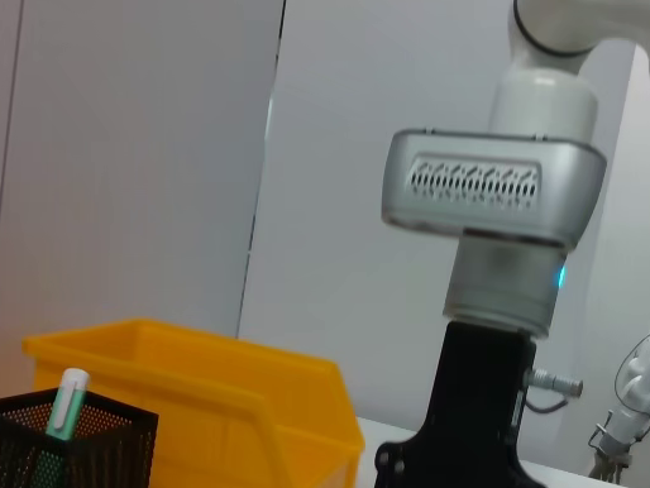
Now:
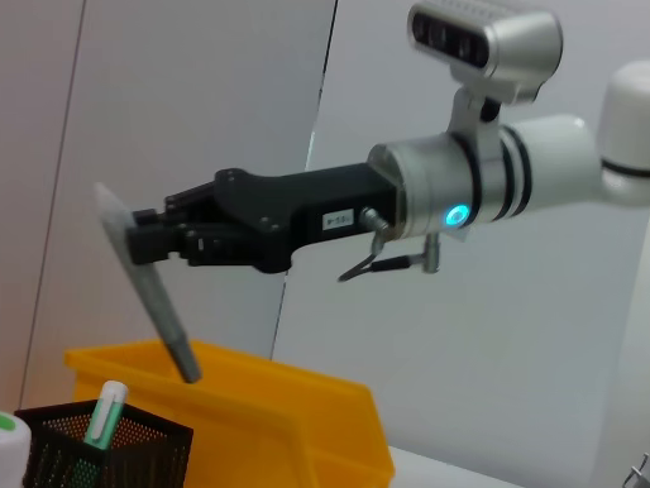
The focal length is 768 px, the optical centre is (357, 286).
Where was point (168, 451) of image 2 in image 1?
[134, 438]
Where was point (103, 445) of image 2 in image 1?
[65, 435]
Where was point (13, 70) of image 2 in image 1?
out of view
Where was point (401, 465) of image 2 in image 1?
[370, 437]
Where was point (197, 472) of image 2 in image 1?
[165, 456]
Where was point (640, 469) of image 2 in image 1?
[605, 426]
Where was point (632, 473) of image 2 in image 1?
[597, 430]
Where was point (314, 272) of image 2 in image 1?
[277, 247]
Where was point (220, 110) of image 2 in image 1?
[173, 84]
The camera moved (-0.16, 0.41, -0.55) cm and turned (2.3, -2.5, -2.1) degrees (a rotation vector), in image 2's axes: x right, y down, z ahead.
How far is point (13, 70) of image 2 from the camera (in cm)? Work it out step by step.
Match in image 1: out of view, so can't triangulate
Estimated depth ≈ 52.2 cm
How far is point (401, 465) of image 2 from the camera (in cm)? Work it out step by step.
Match in image 1: (370, 437)
Lens distortion: small
Corrected for the turn = (370, 437) rotated by (-2.3, 2.5, 2.1) degrees = (398, 471)
Parallax in y = 471 - 465 = 6 px, too small to triangulate
Estimated depth ≈ 82.4 cm
